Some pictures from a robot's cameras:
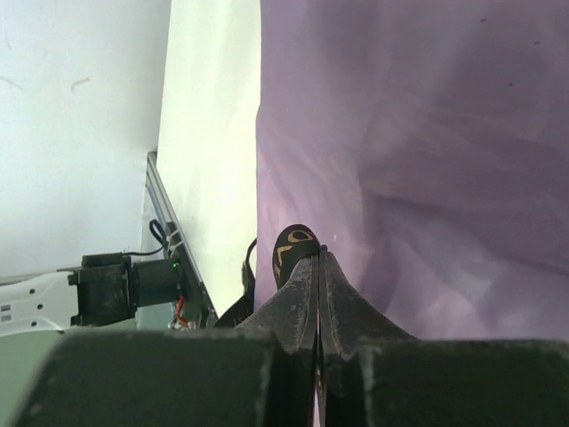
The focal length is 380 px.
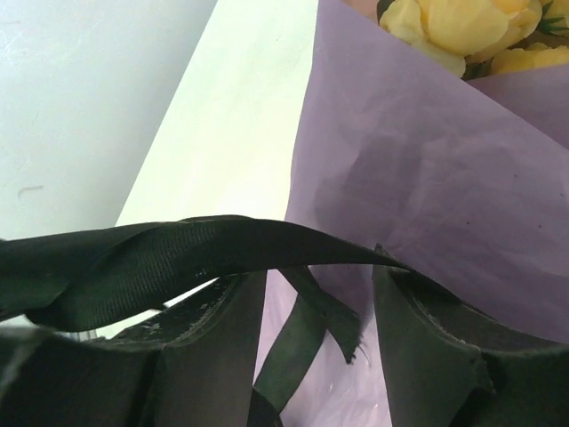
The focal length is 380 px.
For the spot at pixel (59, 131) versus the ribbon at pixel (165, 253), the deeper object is the spot at pixel (59, 131).
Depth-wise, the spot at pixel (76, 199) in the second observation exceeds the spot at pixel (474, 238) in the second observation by 547 mm.
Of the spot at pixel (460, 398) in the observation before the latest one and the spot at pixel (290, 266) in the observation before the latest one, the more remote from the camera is the spot at pixel (290, 266) in the observation before the latest one.
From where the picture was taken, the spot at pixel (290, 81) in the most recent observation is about 360 mm away.
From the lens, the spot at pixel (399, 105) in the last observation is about 130 mm away.
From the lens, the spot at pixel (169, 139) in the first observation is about 631 mm away.
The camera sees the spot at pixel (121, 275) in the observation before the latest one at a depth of 503 mm.
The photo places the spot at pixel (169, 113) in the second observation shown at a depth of 600 mm.
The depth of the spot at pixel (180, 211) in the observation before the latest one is 595 mm.
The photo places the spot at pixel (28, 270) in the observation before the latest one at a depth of 815 mm.
